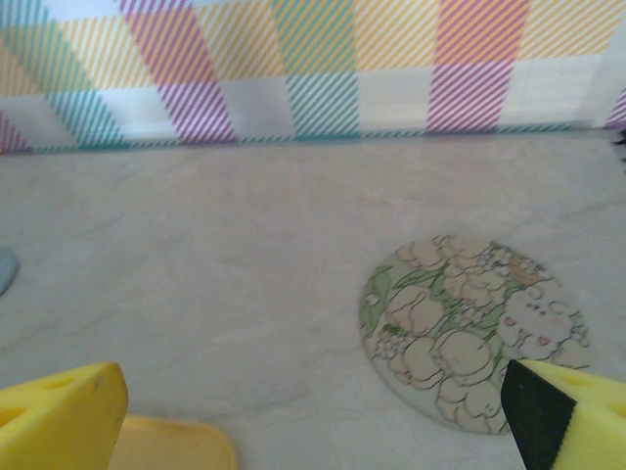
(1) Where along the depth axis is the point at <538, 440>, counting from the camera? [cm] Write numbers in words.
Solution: Eight centimetres
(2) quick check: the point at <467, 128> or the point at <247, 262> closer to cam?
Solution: The point at <247, 262>
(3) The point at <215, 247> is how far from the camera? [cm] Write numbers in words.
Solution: Forty-two centimetres
